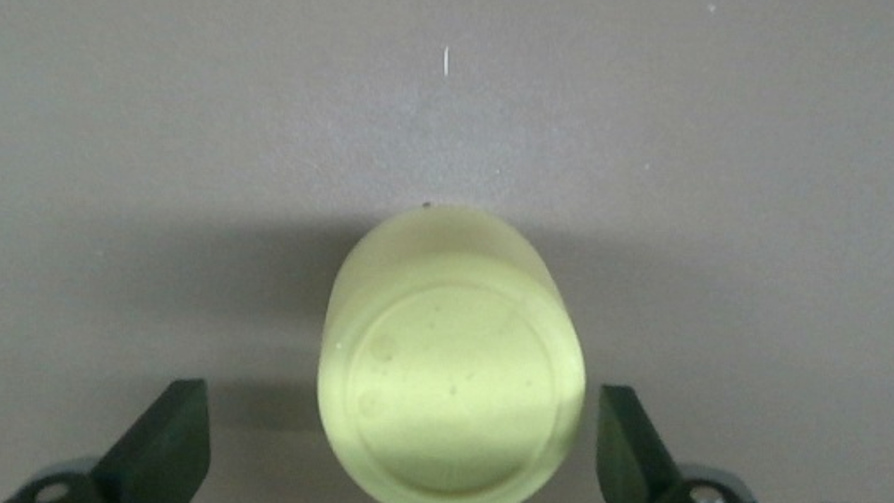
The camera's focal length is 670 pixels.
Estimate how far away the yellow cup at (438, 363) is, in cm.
14.7
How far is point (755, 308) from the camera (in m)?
0.23
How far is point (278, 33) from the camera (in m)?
0.23
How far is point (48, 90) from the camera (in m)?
0.22
